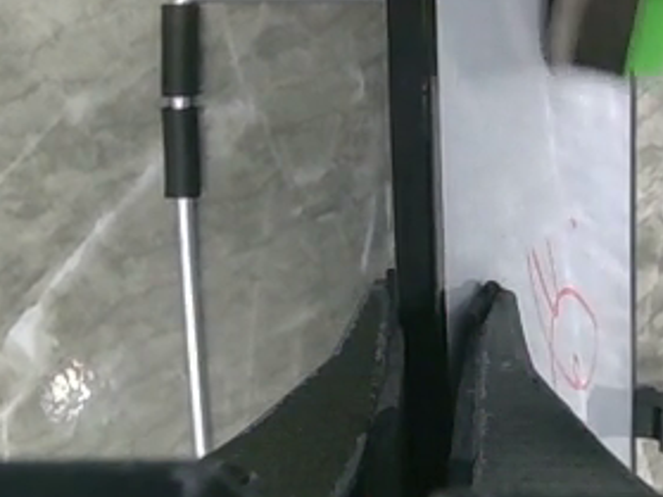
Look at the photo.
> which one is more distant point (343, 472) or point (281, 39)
point (281, 39)
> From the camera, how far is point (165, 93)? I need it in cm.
27.4cm
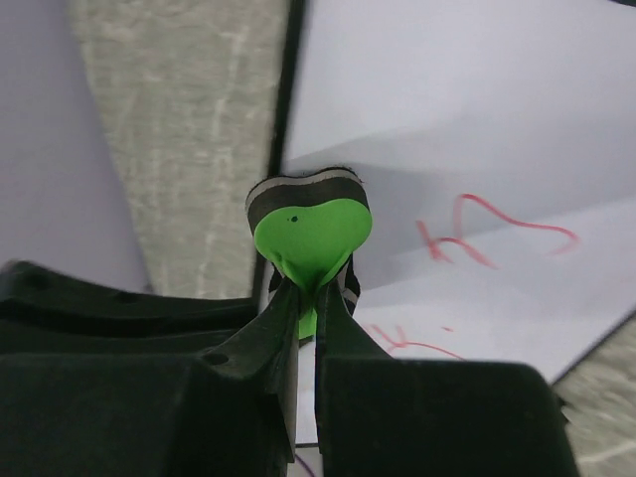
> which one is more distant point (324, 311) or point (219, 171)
point (219, 171)
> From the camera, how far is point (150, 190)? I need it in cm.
51.0cm
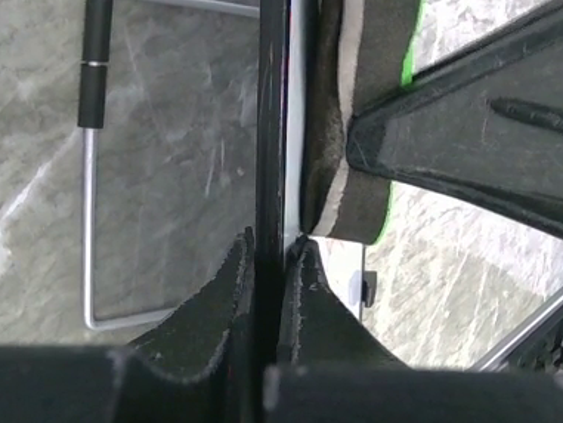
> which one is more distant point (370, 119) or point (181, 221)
point (181, 221)
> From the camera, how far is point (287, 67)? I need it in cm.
11.4cm
